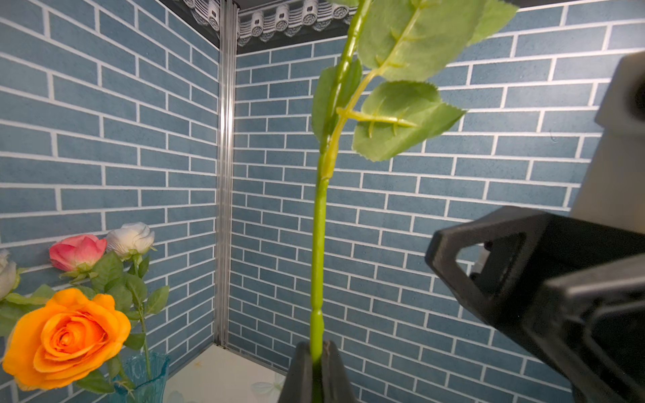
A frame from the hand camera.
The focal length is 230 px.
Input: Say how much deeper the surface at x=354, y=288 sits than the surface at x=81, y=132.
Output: 18.9 centimetres.
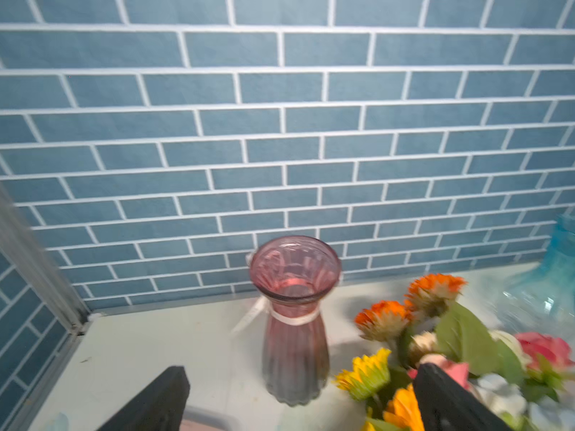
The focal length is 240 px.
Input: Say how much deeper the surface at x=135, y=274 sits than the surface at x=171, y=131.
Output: 11.6 centimetres.
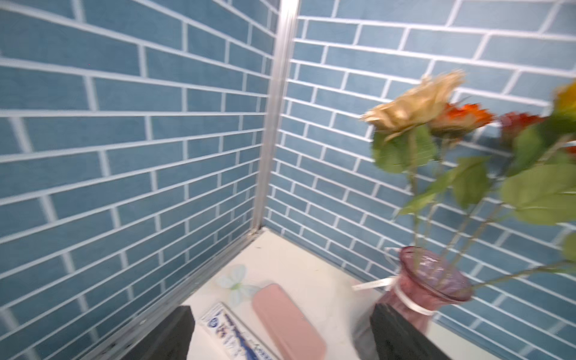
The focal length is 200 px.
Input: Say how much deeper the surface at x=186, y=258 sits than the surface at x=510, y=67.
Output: 15.8 centimetres.
